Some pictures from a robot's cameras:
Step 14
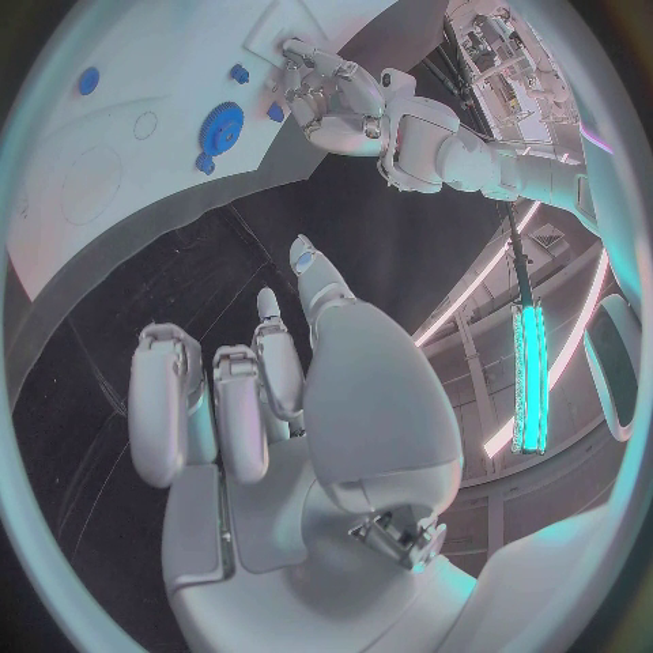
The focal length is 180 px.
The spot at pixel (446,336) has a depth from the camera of two hundred sixty-nine centimetres.
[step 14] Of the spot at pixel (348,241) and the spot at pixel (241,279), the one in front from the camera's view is the spot at pixel (241,279).
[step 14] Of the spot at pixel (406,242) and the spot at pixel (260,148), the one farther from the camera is the spot at pixel (406,242).
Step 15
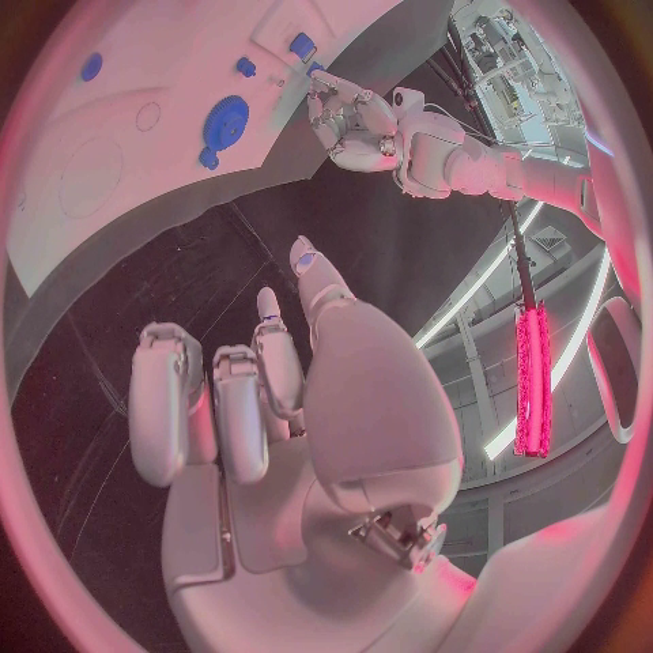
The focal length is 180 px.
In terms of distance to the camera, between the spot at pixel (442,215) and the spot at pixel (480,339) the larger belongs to the spot at pixel (480,339).
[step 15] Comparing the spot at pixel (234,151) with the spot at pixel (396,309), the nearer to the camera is the spot at pixel (234,151).
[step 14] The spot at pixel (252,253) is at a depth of ninety-one centimetres.
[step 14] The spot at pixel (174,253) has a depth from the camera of sixty centimetres.
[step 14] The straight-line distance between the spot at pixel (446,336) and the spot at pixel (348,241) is two hundred sixty-six centimetres.
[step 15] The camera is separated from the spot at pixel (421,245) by one hundred one centimetres.
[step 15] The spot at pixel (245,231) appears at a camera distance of eighty-eight centimetres.
